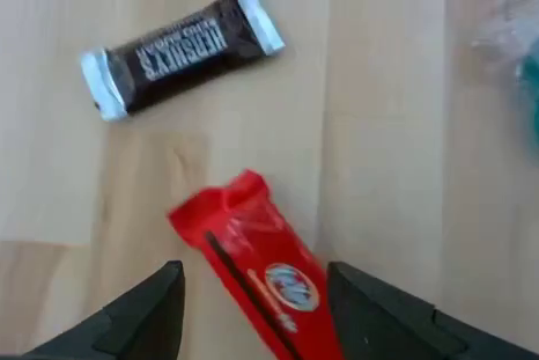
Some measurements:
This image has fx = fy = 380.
Query: If the camera pans right, will the dark brown-and-silver candy located at x=179, y=52 drift toward the middle of the frame?
Result: no
Query: If the red-wrapped candy located at x=266, y=278 tows the dark brown-and-silver candy located at x=179, y=52 behind it, which way is the pair heading in the image, right or left?
Result: right
